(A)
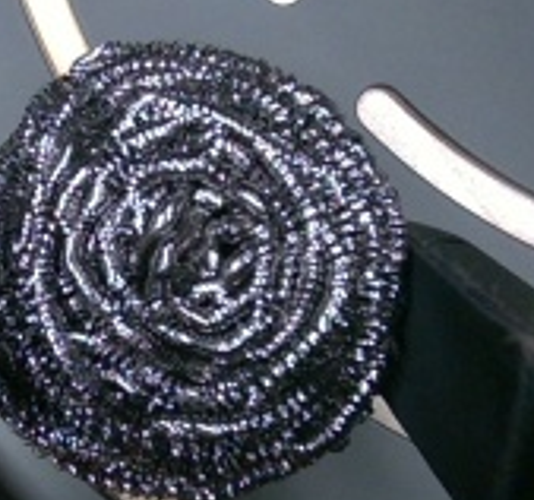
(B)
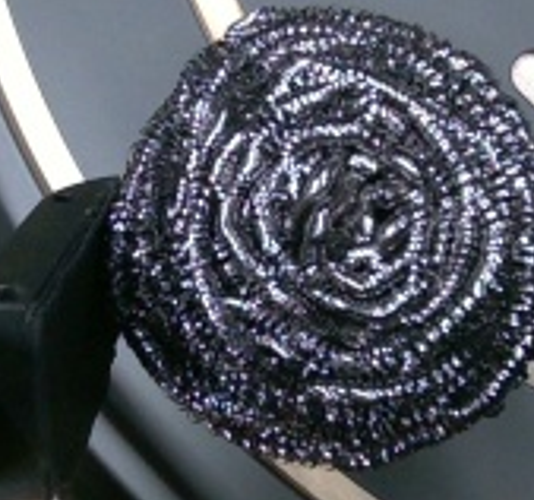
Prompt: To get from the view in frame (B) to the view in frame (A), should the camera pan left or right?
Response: Right.

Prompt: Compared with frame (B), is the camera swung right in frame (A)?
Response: Yes.

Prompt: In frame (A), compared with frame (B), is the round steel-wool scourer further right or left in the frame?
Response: Left.

